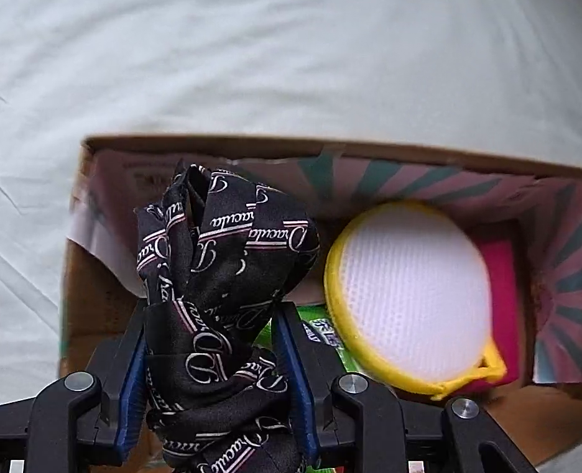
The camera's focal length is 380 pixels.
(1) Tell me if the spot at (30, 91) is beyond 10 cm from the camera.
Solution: yes
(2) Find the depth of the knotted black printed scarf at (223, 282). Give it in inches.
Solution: 3.6 in
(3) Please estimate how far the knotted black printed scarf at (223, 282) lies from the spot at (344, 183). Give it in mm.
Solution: 117 mm
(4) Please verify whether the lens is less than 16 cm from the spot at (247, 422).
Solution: yes
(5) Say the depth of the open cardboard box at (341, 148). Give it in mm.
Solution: 165 mm
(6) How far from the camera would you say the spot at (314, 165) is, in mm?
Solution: 173 mm
